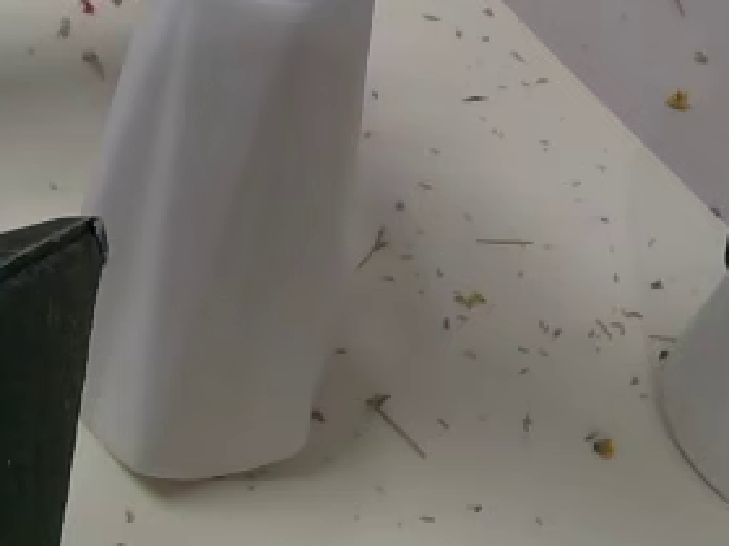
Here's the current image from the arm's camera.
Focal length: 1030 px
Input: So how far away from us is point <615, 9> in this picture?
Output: Looks like 50.4 cm.
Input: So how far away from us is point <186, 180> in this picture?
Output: Looks like 21.0 cm.
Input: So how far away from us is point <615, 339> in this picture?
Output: Looks like 35.6 cm.
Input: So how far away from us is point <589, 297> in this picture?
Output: Looks like 36.6 cm.
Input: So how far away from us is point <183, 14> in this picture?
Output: Looks like 18.9 cm.
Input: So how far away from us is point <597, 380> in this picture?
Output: Looks like 34.1 cm.
